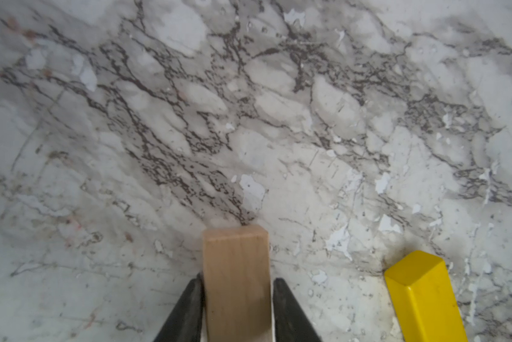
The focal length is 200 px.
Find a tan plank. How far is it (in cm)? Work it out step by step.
Location: (235, 250)
Opposite edges: (205, 289), (270, 287)
Size in the image = √((270 - 205)² + (289 - 287)²) = 65 px
Physical size ≈ 2.7 cm
Depth = focal length × physical size / size in the image = 200 × 2.7 / 65 = 8.3 cm
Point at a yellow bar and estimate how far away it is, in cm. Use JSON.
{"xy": [418, 278], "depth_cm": 11.2}
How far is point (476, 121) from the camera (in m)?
0.143
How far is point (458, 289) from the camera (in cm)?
14.1
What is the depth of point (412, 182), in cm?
13.0
